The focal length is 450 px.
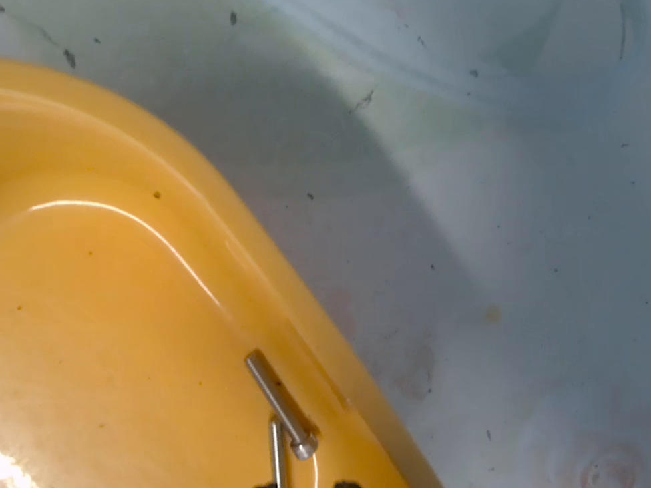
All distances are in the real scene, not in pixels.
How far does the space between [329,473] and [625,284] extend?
13.8cm

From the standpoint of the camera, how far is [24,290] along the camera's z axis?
0.396 feet

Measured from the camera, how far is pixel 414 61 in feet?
0.521

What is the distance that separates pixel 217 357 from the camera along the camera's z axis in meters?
0.137

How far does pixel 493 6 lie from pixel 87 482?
200mm

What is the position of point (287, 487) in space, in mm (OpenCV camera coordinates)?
(-13, 74, 145)

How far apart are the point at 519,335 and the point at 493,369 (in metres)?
0.016

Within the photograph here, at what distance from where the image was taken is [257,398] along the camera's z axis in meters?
0.141

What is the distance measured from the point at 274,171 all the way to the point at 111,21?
0.209ft

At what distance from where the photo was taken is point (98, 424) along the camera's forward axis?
5.08 inches

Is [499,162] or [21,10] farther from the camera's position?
[499,162]

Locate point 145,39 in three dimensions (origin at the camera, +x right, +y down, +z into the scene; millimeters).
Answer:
(-55, -58, 133)

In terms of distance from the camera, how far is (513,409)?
0.583ft

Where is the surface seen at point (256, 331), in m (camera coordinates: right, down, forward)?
(-0.022, 0.026, 0.140)

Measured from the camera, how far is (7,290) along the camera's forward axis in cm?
11.9

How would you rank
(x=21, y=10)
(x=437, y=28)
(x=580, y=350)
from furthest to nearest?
1. (x=580, y=350)
2. (x=437, y=28)
3. (x=21, y=10)

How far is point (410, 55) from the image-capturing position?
15.8cm

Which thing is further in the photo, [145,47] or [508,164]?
[508,164]

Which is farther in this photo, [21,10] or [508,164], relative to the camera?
[508,164]

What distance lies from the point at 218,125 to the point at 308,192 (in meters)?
0.035

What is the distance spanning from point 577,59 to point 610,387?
12.2cm

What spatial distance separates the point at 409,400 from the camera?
164 millimetres

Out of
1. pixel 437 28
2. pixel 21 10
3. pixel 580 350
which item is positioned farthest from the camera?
pixel 580 350
